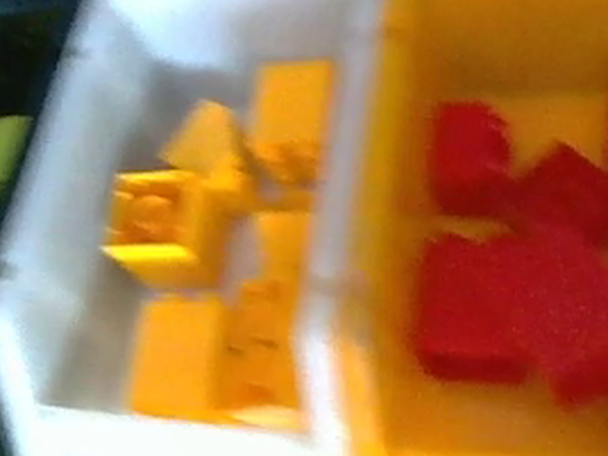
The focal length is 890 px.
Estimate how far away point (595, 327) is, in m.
0.24
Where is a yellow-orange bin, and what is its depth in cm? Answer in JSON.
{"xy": [522, 30], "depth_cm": 31.4}
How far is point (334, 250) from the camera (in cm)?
25.7
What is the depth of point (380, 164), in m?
0.27
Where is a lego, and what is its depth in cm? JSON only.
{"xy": [468, 155], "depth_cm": 30.8}
